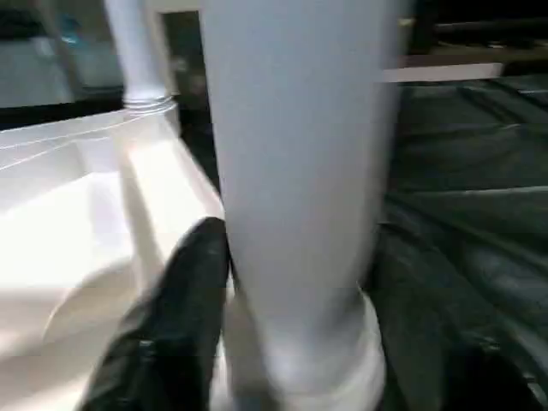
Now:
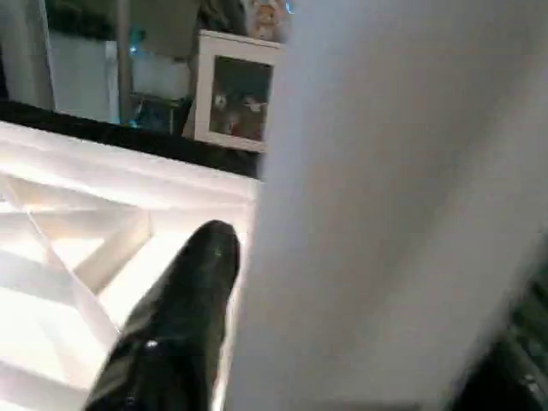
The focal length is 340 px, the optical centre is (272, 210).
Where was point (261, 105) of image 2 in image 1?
hidden
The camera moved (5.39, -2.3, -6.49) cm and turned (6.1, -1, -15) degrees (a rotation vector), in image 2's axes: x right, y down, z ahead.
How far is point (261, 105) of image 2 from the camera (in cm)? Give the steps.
In image 1: hidden, so can't triangulate
Depth by eye: about 136.4 cm
